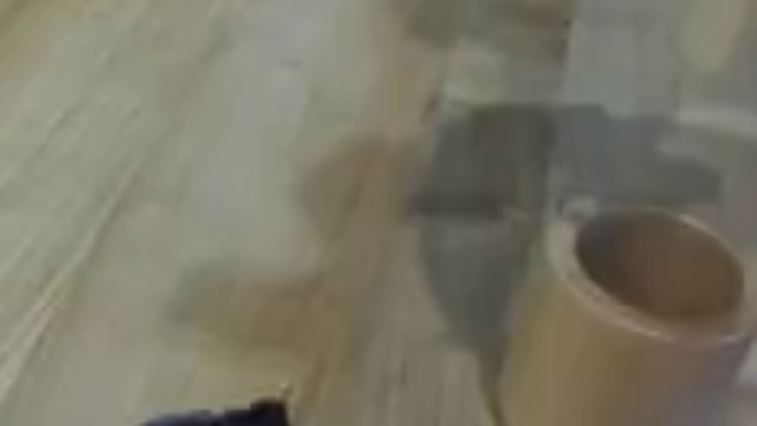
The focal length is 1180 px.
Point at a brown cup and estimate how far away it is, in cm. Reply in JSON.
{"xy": [631, 339], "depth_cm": 28.6}
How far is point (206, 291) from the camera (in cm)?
36.1
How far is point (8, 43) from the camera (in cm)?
44.7
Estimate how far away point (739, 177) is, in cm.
43.7
